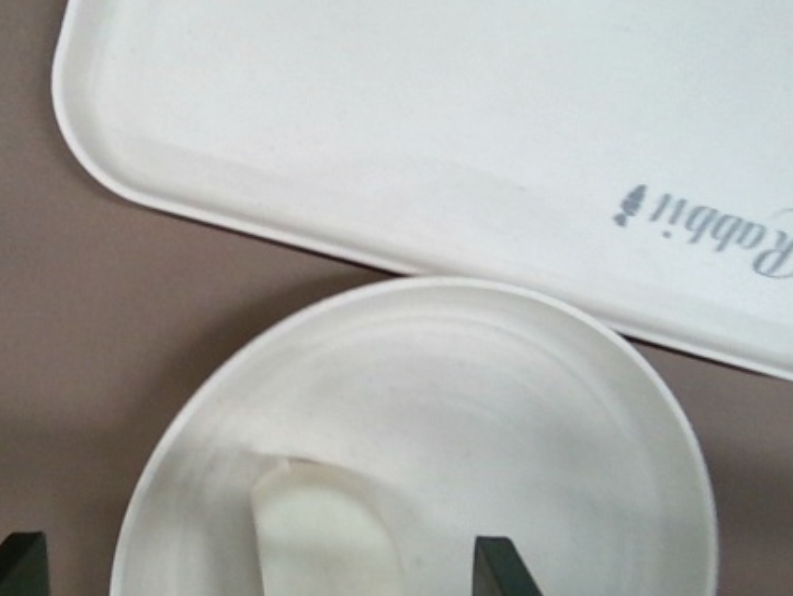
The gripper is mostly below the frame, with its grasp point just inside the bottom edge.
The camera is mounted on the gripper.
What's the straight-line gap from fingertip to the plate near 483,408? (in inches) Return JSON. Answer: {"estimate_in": 4.3}
